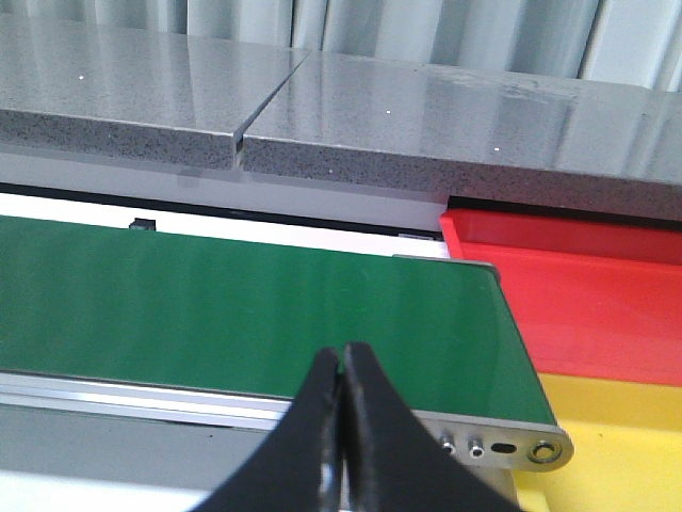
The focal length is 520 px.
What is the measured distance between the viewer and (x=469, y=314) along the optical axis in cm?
31.6

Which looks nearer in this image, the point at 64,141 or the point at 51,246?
the point at 51,246

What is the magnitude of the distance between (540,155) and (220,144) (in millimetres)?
321

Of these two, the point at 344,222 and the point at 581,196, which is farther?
the point at 344,222

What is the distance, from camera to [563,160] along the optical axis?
1.717 feet

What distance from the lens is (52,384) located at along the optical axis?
24.3 centimetres

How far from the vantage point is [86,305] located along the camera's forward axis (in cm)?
29.1

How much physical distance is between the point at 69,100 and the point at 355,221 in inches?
12.70

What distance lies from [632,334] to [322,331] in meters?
0.290

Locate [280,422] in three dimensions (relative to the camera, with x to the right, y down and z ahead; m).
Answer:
(-0.010, 0.028, 0.083)

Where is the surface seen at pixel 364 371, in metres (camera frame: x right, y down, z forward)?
(0.004, 0.024, 0.100)

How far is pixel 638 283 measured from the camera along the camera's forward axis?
1.655 ft

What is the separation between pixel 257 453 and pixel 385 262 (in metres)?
0.289

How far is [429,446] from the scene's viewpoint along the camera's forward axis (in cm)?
7.5

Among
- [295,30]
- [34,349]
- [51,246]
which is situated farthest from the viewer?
[295,30]

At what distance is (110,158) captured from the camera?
53.1 cm

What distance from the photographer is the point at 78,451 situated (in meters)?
0.275

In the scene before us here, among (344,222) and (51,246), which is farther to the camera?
(344,222)

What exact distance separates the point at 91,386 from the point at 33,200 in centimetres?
38.8

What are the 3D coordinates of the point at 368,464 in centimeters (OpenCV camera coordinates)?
(0.3, 3.0, 7.2)

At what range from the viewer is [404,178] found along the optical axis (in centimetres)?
51.2

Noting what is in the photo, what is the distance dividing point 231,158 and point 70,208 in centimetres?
17.8

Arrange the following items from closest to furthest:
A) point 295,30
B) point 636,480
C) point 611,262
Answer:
point 636,480 < point 611,262 < point 295,30
